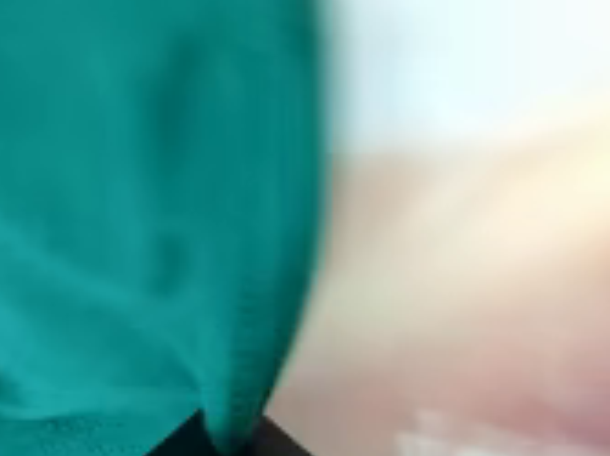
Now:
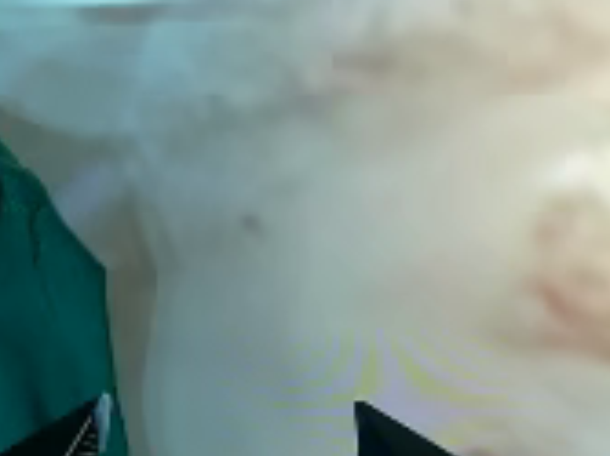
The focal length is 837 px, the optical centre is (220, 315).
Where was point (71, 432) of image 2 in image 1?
on the gripper
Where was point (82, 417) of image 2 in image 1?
on the gripper
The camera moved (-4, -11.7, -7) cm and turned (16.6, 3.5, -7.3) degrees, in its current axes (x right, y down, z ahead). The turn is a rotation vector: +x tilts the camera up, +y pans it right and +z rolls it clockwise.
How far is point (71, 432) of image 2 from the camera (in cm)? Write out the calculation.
In image 1: it moves with the camera, so can't triangulate
Estimated depth: about 14.3 cm
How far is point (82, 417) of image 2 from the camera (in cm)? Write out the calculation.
In image 1: it moves with the camera, so can't triangulate
Estimated depth: about 15.1 cm
